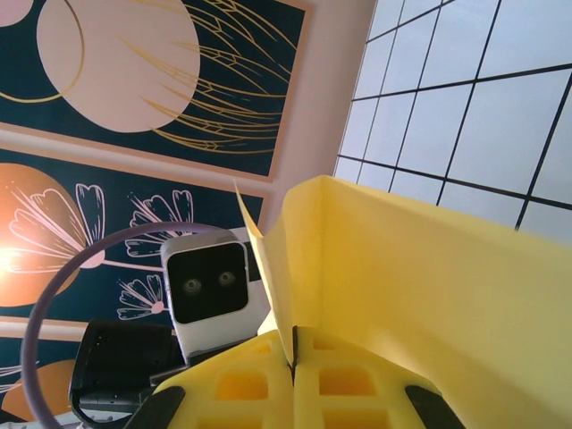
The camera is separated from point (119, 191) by 64 cm.
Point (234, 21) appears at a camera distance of 61 cm.
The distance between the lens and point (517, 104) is 30 cm.
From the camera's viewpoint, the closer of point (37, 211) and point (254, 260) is point (254, 260).
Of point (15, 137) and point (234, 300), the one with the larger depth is point (15, 137).
